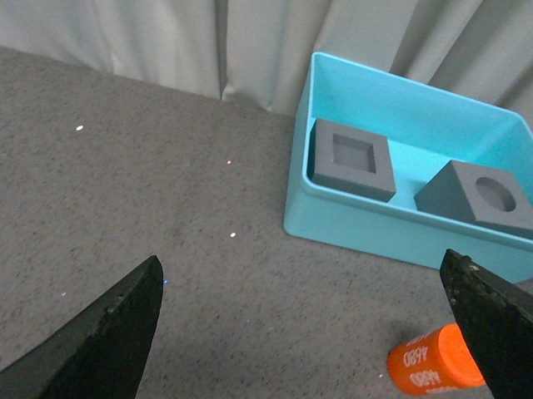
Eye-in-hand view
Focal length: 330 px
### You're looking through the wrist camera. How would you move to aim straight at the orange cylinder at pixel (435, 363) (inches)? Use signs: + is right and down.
+4.9, +6.8

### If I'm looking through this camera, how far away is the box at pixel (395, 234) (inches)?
13.6

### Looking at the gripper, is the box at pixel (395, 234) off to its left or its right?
right

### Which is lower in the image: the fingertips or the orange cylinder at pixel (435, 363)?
the orange cylinder at pixel (435, 363)

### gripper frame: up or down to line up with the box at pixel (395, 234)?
down

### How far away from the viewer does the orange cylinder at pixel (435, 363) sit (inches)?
10.2

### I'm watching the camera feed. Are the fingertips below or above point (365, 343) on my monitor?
above

